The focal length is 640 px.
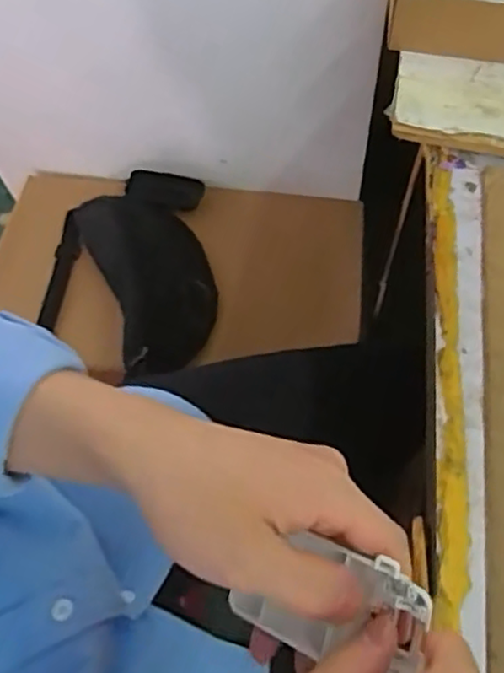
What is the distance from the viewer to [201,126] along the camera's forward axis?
81.5 centimetres

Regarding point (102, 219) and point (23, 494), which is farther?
point (102, 219)

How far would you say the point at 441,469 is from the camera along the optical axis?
1.429 feet

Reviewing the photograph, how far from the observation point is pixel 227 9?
0.65 meters

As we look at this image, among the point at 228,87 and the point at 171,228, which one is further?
the point at 171,228

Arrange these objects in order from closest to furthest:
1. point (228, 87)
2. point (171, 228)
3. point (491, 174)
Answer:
point (491, 174) → point (228, 87) → point (171, 228)

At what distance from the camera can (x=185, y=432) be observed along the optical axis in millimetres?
332

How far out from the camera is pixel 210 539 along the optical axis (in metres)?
0.31

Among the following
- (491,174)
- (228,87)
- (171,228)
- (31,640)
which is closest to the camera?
(31,640)

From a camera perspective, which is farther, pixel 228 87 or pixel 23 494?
pixel 228 87

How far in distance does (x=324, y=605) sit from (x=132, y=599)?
240 mm

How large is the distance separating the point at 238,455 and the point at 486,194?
1.046 feet

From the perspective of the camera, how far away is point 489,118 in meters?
0.51

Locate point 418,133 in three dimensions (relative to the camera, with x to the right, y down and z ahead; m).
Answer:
(0.141, -0.173, 0.510)

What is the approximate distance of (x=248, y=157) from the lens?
2.865 ft

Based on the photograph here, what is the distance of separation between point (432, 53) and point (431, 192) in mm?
140

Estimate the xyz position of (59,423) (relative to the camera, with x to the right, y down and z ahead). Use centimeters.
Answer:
(-8.7, 3.4, 34.6)

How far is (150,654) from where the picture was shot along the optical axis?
0.51 m

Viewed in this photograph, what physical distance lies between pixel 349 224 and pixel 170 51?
0.37 m

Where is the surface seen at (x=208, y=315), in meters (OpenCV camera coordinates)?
(-0.053, -0.039, 0.902)

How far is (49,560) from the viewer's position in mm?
461

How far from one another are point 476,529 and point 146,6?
596mm

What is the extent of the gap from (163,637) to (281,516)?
10.20 inches
